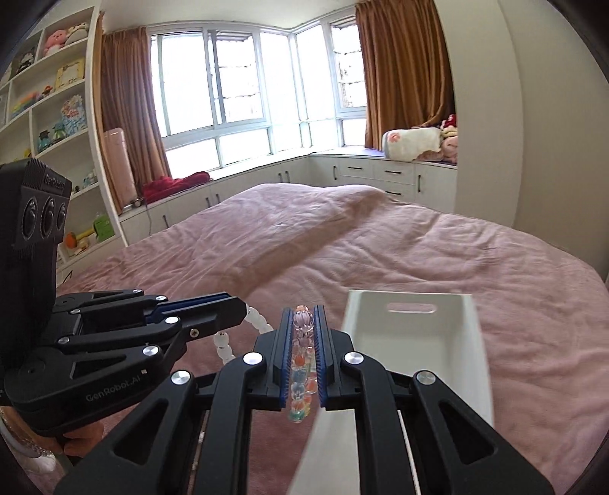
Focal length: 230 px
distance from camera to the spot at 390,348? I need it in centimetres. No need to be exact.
34 cm

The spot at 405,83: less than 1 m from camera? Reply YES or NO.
NO

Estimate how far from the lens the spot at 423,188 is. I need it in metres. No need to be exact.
1.48 m

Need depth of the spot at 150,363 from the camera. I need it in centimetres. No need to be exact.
7 cm

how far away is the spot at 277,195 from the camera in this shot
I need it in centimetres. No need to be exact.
107 cm

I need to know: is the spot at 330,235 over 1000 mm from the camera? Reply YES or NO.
NO

